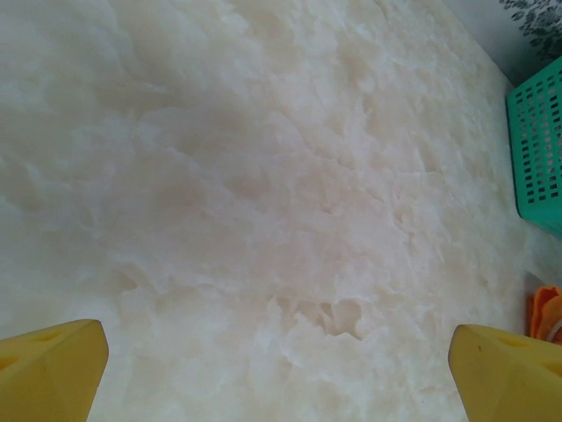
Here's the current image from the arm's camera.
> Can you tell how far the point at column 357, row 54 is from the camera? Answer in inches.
Maybe 12.3 in.
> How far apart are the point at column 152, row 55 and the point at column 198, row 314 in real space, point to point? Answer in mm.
Roughly 148 mm in a straight line.
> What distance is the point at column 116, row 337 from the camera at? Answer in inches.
About 6.3 in from the camera.
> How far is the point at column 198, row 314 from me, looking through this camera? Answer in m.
Depth: 0.184 m.
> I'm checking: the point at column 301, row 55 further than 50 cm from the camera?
no
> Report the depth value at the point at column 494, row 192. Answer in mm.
Approximately 425 mm.
